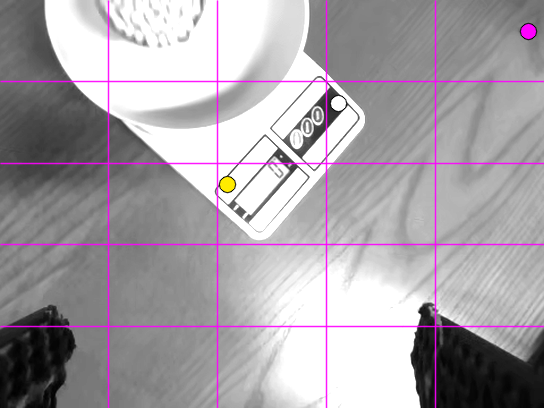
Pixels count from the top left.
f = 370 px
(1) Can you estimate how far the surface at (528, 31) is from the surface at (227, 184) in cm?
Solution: 34.7
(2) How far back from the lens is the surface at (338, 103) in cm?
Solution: 33.4
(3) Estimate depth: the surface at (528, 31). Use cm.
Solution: 39.0
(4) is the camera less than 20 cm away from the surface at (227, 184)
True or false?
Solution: false
